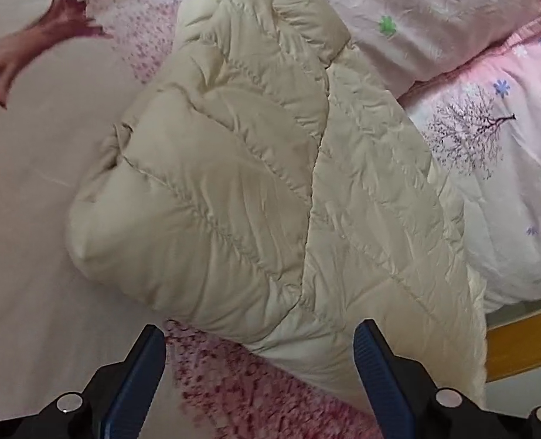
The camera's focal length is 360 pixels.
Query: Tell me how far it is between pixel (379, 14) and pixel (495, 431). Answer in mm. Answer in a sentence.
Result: As the crow flies, pixel (379, 14) to pixel (495, 431) is 359 mm.
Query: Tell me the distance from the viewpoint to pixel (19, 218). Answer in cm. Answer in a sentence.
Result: Pixel (19, 218) has a depth from the camera of 10.8 cm.
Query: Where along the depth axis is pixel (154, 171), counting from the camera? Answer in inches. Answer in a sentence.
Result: The range from the camera to pixel (154, 171) is 4.7 in.
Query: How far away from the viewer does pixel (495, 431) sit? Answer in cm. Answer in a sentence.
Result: The depth of pixel (495, 431) is 6.2 cm.
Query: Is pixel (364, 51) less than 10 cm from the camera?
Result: no
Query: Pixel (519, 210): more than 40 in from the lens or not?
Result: no
